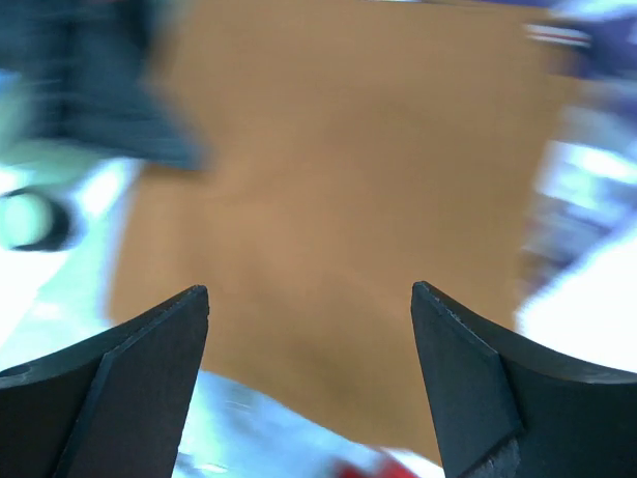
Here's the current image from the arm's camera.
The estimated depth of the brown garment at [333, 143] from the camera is 28 cm.
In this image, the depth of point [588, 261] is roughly 29 cm.
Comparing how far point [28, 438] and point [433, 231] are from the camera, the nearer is point [28, 438].
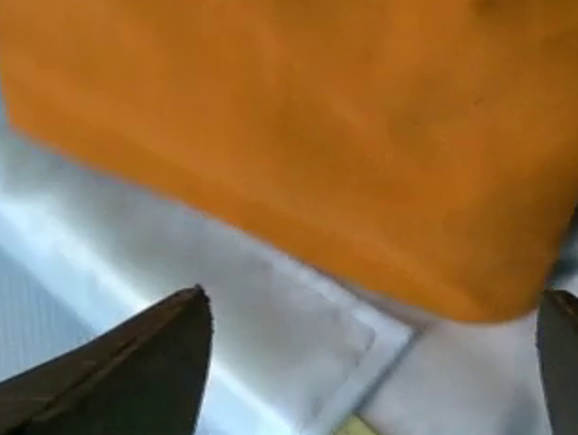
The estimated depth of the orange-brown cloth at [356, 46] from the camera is 20 cm.
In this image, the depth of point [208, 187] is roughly 29 cm.
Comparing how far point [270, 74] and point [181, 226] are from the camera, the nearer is point [270, 74].
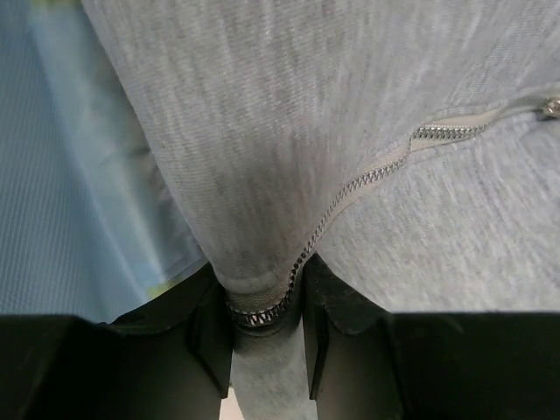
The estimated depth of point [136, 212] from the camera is 30 cm.
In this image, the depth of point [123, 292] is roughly 31 cm.
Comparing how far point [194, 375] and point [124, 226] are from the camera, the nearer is point [194, 375].
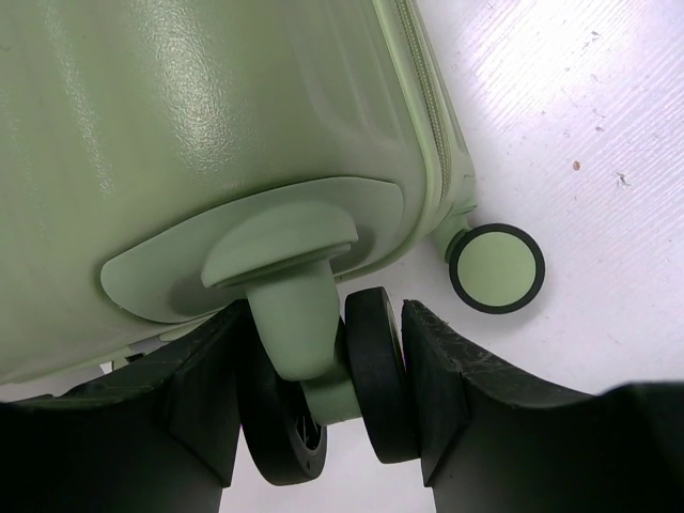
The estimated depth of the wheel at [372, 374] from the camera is 12 cm.
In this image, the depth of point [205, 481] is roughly 10 cm.
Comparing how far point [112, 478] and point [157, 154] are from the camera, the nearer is point [112, 478].
